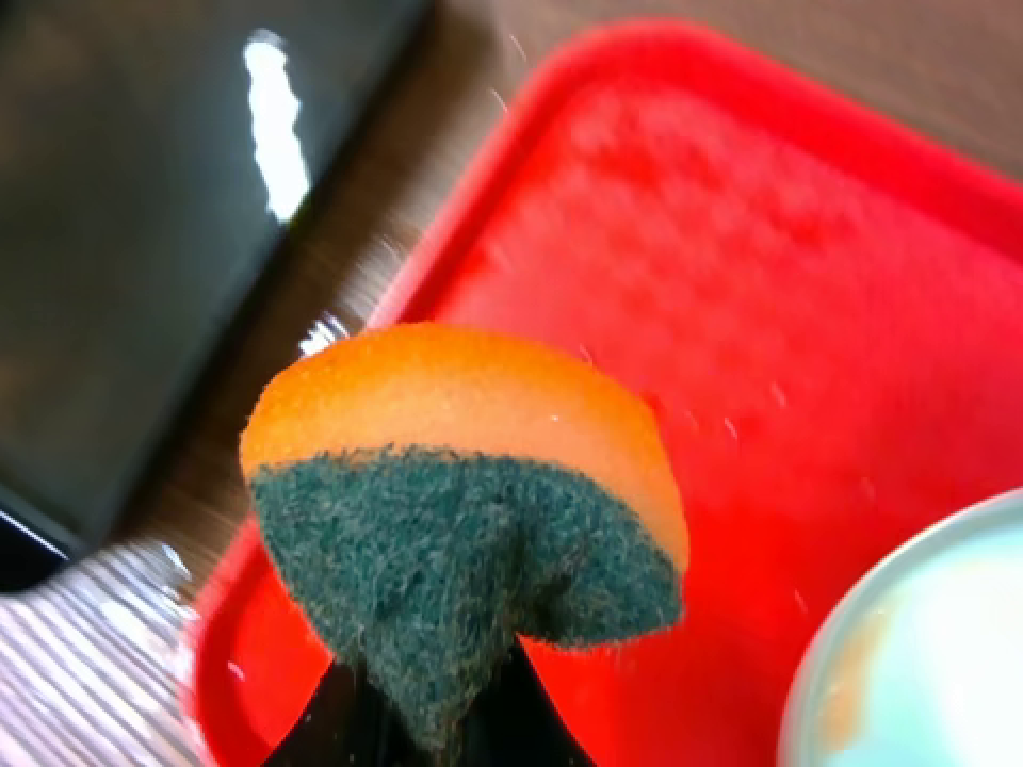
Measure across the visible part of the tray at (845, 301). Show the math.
Actual size ~ 19.3 cm
Edges: (514, 107), (896, 546)
Size in the image = sqrt((896 - 514)**2 + (546 - 107)**2) = 582 px
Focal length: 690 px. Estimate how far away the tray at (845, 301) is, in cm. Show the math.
Distance = focal length * actual size / size in the image = 690 * 19.3 / 582 = 22.9 cm
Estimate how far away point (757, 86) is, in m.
0.234
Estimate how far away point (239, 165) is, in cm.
25.9
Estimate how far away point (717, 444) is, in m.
0.232
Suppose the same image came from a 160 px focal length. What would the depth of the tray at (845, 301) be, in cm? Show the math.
Distance = focal length * actual size / size in the image = 160 * 19.3 / 582 = 5.3 cm
